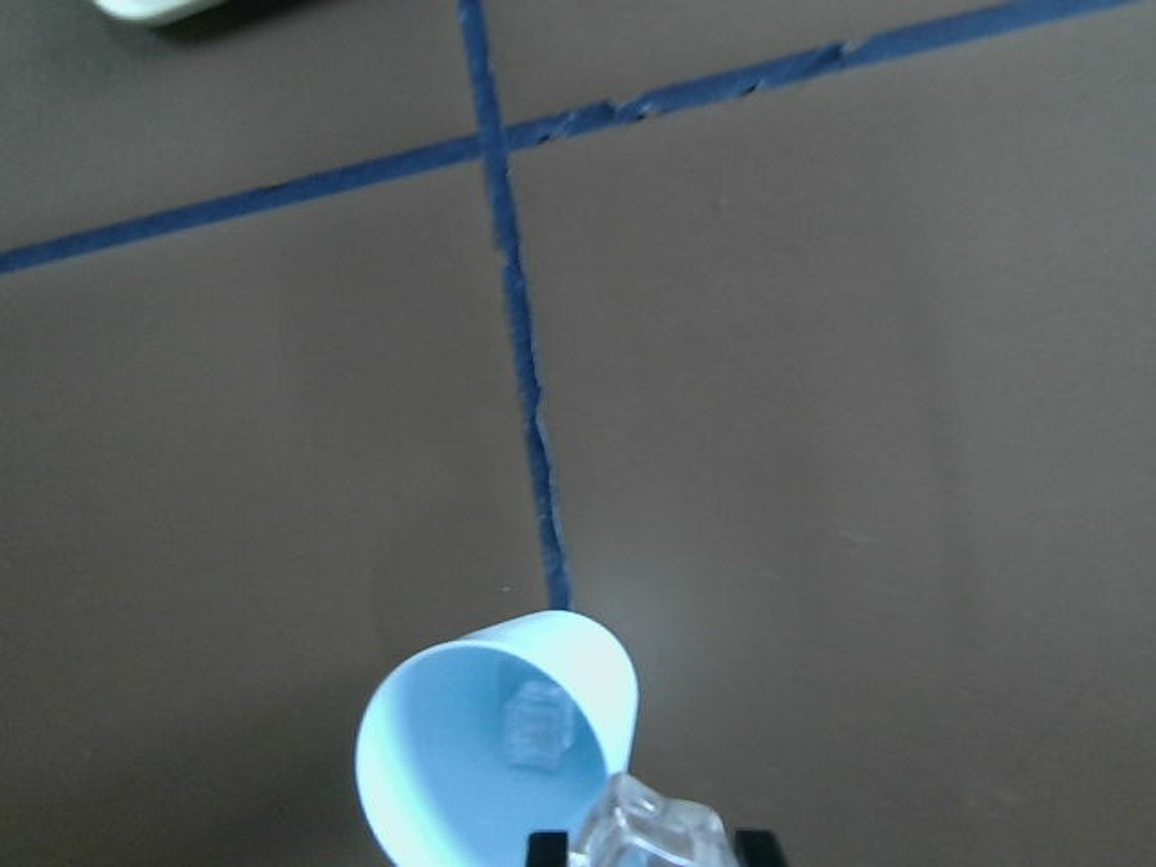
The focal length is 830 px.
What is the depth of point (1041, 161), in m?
0.27
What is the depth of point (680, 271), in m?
0.30
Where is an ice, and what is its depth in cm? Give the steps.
Position in the image: (539, 717)
Opposite edges: (503, 725), (575, 725)
Apparent span = 575 − 503 = 72 px
True span ≈ 2.6 cm
Depth = focal length × true span ÷ apparent span = 830 × 2.6 ÷ 72 = 30.0 cm
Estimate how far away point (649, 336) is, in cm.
30.1
